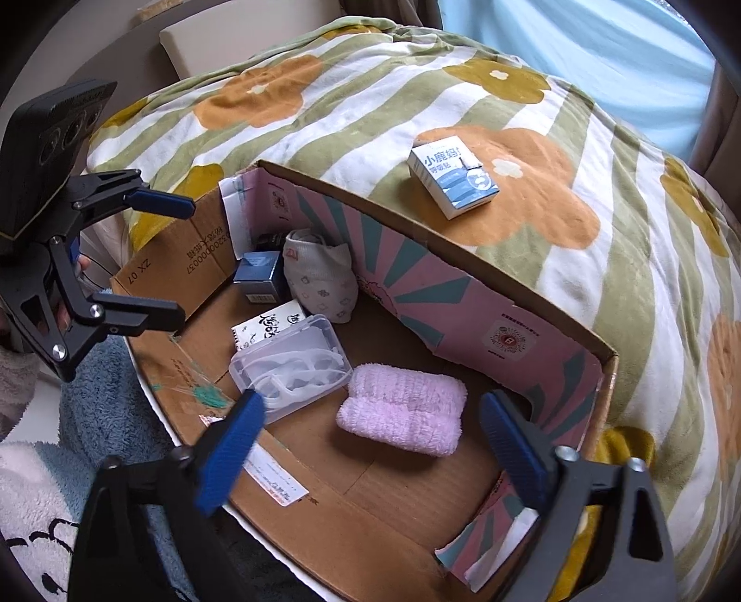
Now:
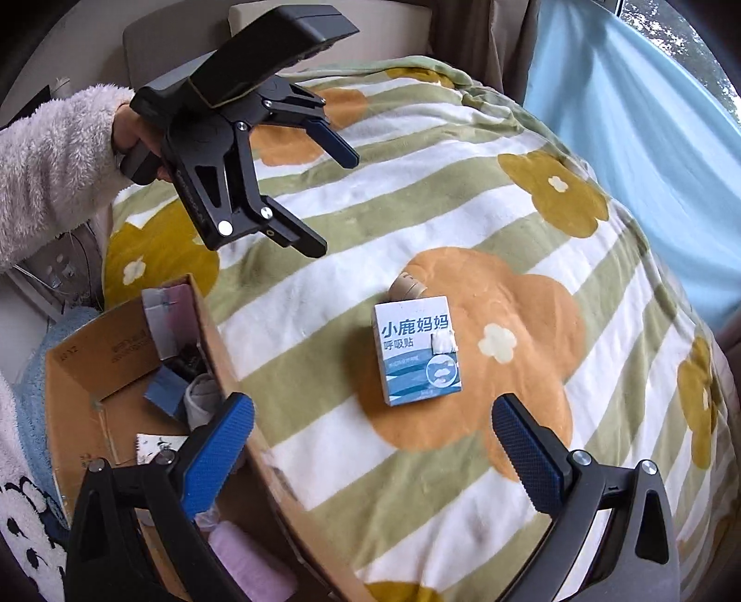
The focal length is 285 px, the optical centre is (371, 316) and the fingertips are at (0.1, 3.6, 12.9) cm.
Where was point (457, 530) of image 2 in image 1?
[558, 295]
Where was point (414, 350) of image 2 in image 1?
[453, 169]
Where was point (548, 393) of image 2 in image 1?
[562, 193]
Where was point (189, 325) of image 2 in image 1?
[265, 208]
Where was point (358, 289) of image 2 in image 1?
[387, 161]
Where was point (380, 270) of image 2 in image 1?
[395, 150]
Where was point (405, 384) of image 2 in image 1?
[458, 192]
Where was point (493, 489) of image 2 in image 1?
[564, 258]
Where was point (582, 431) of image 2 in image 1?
[603, 214]
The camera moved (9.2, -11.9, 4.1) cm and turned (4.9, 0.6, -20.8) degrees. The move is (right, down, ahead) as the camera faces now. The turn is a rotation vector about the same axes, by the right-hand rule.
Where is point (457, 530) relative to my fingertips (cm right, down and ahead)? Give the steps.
Same point in image 1: (558, 295)
Lens distortion: too large to triangulate
Depth by eye ≈ 18.3 cm
Right of the camera ≈ 7.3 cm
Down from the camera ≈ 18.2 cm
From the fingertips = (right, down, depth) - fingertips = (7.3, 18.2, 18.3) - (0.1, 3.6, 12.9) = (7.2, 14.6, 5.4) cm
Would the fingertips close on that exact spot? no
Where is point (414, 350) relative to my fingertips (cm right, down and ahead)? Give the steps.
Same point in image 1: (453, 169)
Lens distortion: too large to triangulate
Depth by eye ≈ 23.2 cm
Right of the camera = (x - centre x) · depth / focal length = (414 - 371) · 23.2 / 285 = 3.5 cm
Down from the camera = (y - centre y) · depth / focal length = (350 - 316) · 23.2 / 285 = 2.8 cm
From the fingertips = (right, down, depth) - fingertips = (3.5, 2.8, 23.2) - (0.1, 3.6, 12.9) = (3.4, -0.8, 10.3) cm
Would the fingertips close on that exact spot? no
